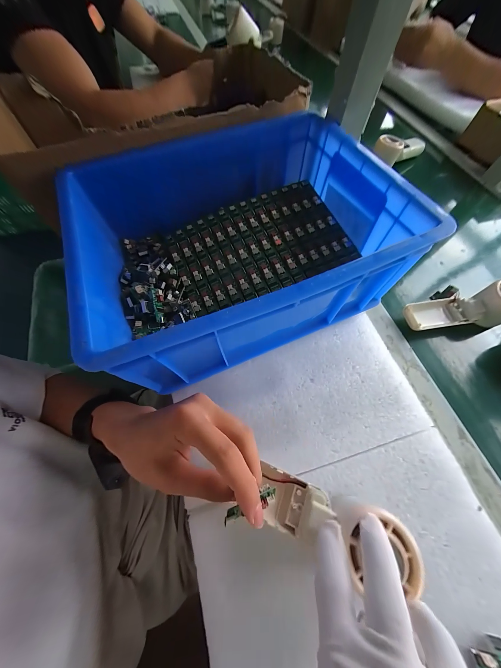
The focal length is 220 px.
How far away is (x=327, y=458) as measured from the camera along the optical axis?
22.5cm

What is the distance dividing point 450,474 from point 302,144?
0.445m

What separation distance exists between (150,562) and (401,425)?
14.15 inches

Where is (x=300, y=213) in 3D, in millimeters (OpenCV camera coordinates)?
(66, -159, 286)

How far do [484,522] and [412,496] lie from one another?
6.6cm

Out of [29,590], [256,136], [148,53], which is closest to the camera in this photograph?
[29,590]

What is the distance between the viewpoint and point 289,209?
290 mm

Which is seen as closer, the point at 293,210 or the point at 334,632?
the point at 334,632

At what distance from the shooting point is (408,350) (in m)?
0.312

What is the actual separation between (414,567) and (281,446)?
0.398 feet

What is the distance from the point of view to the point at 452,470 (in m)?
0.221

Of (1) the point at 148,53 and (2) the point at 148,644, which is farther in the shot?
(1) the point at 148,53

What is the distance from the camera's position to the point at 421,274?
0.706 m

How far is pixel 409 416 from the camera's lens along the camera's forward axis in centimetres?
24.2

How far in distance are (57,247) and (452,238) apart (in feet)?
6.950

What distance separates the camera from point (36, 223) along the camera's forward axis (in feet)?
4.544

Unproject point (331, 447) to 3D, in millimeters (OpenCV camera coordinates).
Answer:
(87, 121, 230)

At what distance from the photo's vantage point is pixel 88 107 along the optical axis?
52.4 cm

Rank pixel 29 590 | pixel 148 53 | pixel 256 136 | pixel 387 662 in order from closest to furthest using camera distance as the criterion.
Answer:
pixel 387 662 → pixel 29 590 → pixel 256 136 → pixel 148 53

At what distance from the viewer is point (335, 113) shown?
270 mm

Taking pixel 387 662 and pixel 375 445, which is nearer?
pixel 387 662

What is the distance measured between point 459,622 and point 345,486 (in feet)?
0.393

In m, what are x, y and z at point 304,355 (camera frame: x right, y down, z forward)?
(0.069, 0.028, 0.276)
